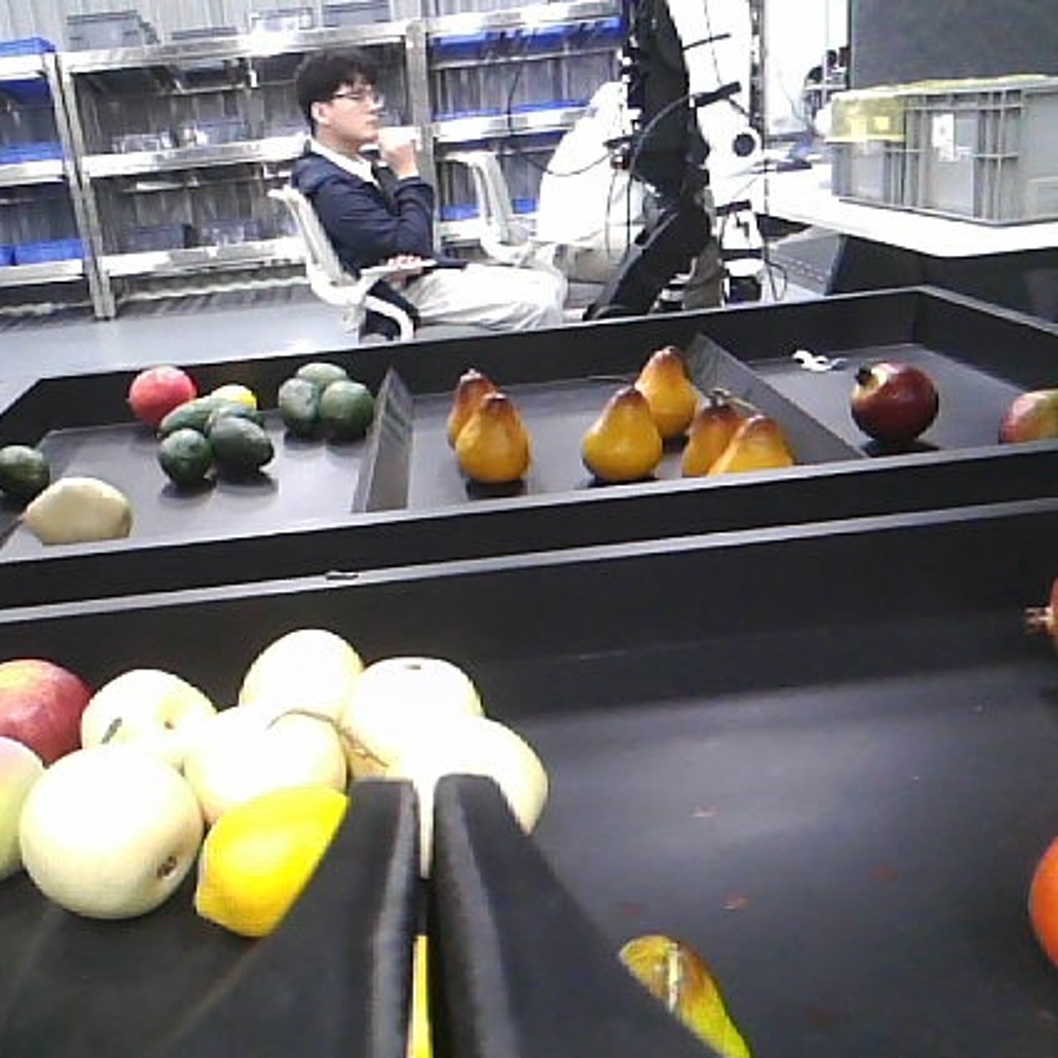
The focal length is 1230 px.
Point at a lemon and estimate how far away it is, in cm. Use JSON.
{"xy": [262, 847], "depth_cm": 56.2}
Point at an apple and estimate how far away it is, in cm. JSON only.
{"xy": [894, 397], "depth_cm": 116.4}
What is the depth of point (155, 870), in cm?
59.1
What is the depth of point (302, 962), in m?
0.083
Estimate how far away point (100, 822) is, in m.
0.580
